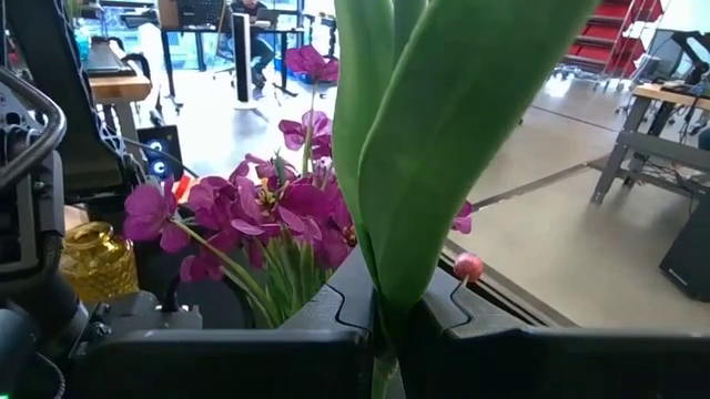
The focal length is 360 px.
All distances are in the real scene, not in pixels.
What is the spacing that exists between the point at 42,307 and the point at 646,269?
8.129 ft

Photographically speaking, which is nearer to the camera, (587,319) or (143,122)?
(587,319)

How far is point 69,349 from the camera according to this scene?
0.664 ft

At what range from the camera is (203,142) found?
114.99 inches

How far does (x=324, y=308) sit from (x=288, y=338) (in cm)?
3.0

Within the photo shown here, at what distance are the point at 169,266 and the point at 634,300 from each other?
205.1 cm

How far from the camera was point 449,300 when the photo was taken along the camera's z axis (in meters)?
0.07

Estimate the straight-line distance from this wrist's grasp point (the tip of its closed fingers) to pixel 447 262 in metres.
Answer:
0.43

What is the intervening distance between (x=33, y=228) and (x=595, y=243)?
8.234 ft

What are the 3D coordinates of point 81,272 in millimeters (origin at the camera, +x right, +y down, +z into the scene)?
(-283, 79, 371)

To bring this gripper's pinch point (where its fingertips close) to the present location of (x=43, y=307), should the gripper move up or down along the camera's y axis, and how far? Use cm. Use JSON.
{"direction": "down", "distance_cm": 4.0}

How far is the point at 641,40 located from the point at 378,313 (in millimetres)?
6513

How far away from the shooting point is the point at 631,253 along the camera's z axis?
2.04 m

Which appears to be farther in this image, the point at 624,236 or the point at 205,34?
the point at 205,34

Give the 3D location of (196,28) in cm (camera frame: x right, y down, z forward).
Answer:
(-151.3, -162.1, 345.2)

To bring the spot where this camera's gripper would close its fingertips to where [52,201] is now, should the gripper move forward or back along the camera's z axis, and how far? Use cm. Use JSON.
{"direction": "forward", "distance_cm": 6.5}

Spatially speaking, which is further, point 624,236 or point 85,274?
point 624,236

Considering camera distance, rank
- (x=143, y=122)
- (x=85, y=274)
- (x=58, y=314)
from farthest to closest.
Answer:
1. (x=143, y=122)
2. (x=85, y=274)
3. (x=58, y=314)

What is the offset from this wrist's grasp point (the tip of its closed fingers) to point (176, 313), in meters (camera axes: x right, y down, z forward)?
(-0.154, 0.077, 0.182)

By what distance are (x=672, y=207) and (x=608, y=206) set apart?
49.2cm

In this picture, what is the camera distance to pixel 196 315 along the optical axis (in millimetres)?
292

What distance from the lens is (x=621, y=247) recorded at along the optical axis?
2090 millimetres

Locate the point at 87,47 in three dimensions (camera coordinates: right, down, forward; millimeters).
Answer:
(-1246, -697, 1666)

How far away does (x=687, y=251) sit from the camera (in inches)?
69.48

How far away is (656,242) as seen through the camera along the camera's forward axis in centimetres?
215.8

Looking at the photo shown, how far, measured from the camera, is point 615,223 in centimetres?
231.8

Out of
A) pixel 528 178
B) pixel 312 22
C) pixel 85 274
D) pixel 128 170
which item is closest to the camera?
pixel 85 274
